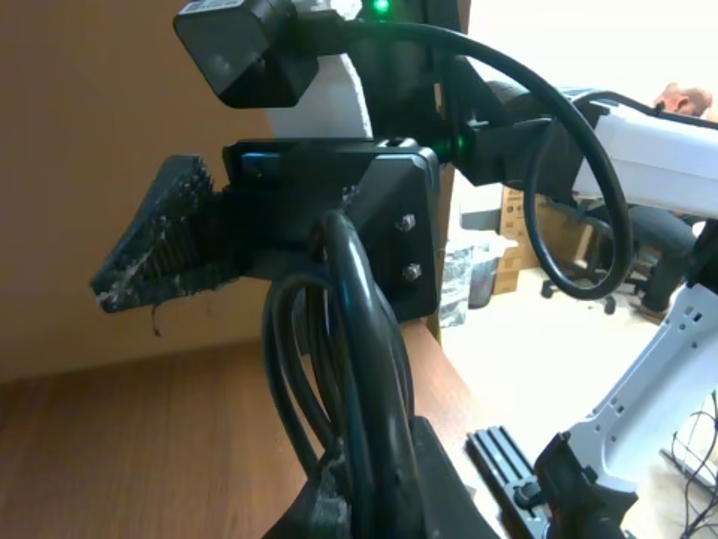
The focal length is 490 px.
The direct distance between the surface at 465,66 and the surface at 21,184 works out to 72.5 cm.
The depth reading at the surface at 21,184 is 73.9 cm.
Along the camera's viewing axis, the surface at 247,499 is 62.8 cm out.
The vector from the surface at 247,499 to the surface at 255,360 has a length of 29.4 cm.
